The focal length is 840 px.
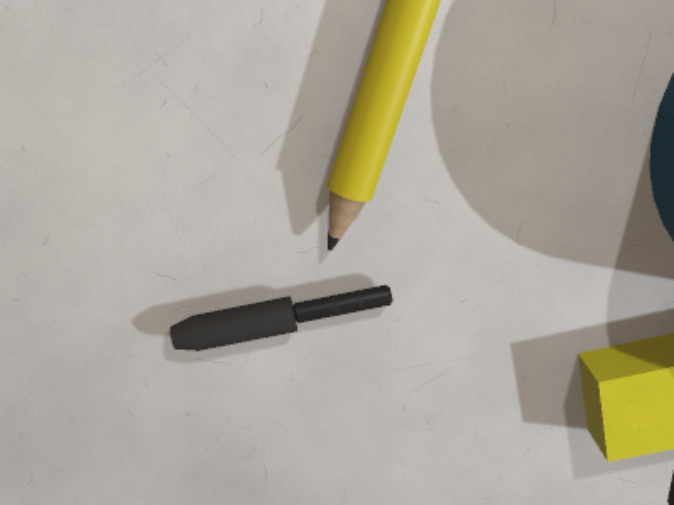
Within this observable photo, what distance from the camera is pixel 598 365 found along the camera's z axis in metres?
0.273

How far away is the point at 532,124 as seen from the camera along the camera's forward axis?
0.811 feet

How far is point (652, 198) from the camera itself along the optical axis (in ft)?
0.855

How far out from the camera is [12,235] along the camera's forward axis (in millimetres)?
245

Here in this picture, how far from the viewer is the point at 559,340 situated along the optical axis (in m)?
0.278

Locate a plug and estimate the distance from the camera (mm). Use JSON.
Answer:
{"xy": [269, 318], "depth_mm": 253}

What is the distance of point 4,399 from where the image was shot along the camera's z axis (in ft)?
0.877

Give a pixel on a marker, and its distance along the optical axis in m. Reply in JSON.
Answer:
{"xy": [401, 38], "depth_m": 0.220}

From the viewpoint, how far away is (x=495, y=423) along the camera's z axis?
0.948 feet

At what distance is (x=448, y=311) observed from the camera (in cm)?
27.0
